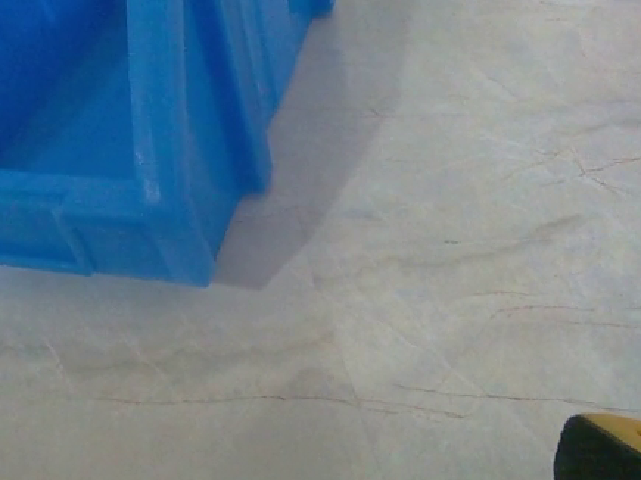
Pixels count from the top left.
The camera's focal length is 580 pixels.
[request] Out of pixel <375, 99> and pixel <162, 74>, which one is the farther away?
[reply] Pixel <375, 99>.
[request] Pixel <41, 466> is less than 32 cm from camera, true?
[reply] Yes.
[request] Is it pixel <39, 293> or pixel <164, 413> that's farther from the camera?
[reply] Pixel <39, 293>.
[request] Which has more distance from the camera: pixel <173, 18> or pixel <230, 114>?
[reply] Pixel <230, 114>.
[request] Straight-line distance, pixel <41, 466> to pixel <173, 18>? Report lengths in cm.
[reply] Approx. 13.6 cm.
